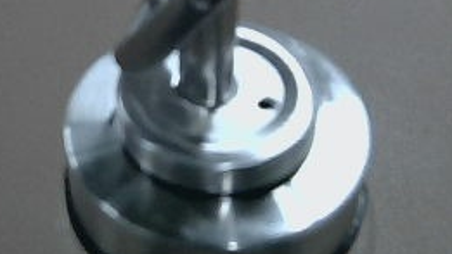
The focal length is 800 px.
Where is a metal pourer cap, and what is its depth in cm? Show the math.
Position in the image: (219, 139)
Opposite edges: (114, 51), (370, 144)
Size in the image = sqrt((370 - 114)**2 + (144 - 51)**2) = 272 px
Physical size ~ 4.4 cm
Depth = focal length * physical size / size in the image = 800 * 4.4 / 272 = 12.9 cm
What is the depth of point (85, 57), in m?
0.374
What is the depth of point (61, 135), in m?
0.343
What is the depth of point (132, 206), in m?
0.121
